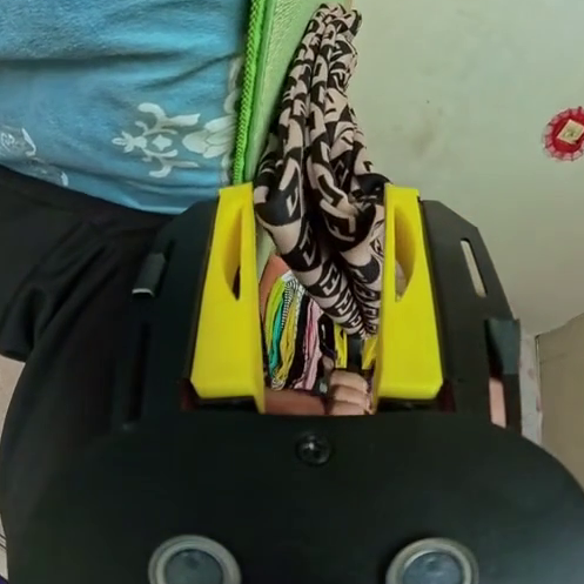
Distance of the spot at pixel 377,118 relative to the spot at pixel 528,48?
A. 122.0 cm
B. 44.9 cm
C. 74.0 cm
C

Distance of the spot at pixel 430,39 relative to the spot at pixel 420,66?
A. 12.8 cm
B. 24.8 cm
A

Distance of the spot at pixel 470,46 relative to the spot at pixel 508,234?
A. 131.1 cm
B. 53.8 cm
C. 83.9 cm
A

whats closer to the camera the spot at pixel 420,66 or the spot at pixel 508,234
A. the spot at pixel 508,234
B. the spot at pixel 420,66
B

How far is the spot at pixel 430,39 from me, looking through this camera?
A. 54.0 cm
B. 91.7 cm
B

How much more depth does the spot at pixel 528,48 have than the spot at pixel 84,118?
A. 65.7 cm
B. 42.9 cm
A

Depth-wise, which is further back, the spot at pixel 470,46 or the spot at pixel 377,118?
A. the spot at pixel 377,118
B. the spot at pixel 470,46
A

